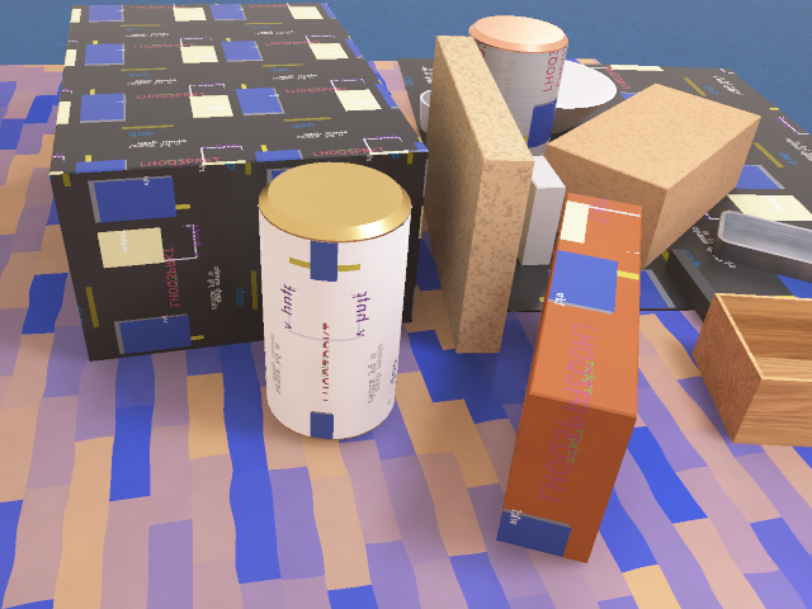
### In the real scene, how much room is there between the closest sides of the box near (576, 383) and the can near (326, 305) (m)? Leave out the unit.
0.064

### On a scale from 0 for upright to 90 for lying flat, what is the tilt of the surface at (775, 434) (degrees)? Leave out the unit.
0

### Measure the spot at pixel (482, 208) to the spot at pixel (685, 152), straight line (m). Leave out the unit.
0.224

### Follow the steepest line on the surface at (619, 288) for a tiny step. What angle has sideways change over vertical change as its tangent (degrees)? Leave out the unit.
90

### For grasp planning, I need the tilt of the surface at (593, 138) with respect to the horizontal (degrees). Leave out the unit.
0

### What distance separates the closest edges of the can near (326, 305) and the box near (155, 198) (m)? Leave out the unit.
0.021

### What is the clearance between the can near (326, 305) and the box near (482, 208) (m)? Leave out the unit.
0.046

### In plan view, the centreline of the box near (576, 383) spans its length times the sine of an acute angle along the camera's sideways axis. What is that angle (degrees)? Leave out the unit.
11

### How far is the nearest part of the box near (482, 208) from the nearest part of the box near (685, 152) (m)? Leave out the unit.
0.053

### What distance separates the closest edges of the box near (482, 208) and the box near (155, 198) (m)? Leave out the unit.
0.022

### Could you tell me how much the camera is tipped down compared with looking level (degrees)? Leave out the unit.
36

